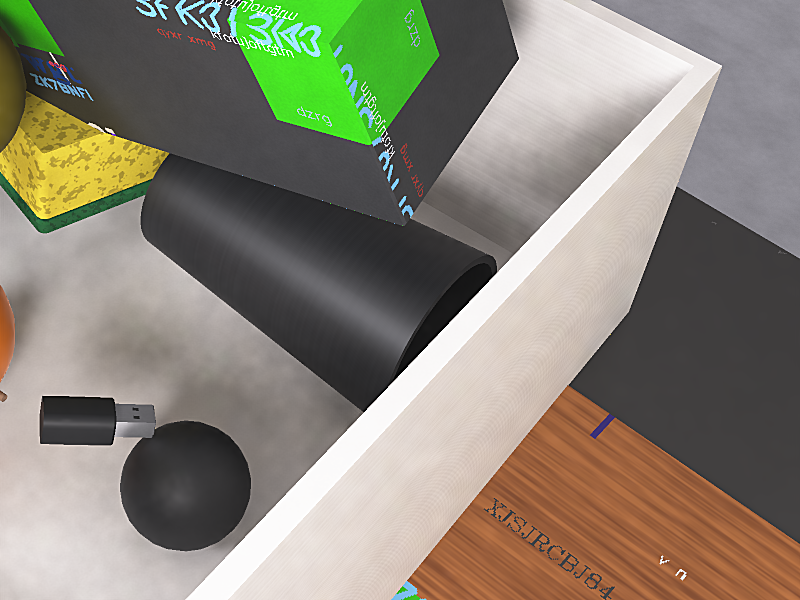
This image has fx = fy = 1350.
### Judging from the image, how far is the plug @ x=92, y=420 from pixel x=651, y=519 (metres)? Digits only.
0.189

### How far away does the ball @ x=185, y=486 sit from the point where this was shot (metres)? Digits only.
0.396

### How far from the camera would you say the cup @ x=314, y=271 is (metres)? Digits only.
0.432

